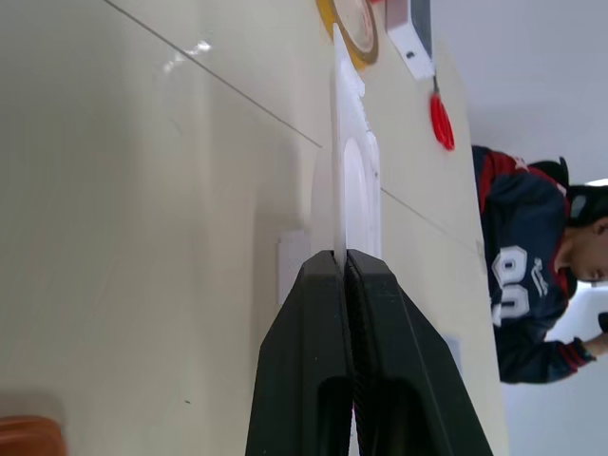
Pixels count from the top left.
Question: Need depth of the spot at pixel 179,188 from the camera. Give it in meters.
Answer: Somewhere near 0.166 m.

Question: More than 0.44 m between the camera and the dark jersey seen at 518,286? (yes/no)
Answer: yes

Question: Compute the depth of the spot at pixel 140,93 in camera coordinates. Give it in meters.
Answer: 0.158 m.

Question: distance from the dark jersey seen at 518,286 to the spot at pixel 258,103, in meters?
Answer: They're about 0.930 m apart.

